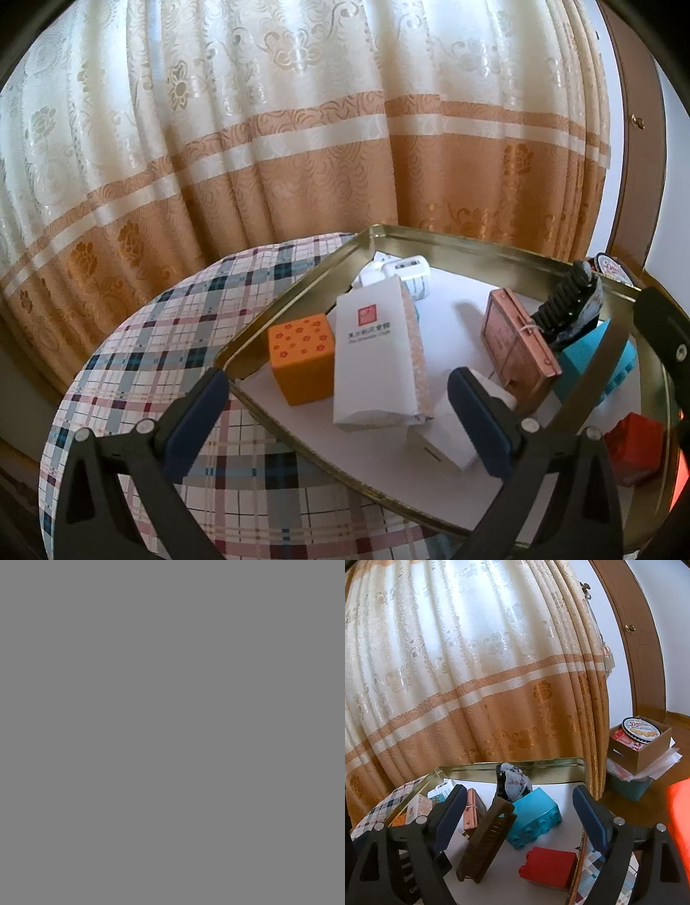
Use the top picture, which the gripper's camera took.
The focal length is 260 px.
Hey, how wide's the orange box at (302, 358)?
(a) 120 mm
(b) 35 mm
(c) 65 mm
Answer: b
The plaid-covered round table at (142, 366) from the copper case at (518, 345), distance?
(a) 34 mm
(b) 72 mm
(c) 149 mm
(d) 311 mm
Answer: d
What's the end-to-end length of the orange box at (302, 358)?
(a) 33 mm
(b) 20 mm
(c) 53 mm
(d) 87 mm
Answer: c
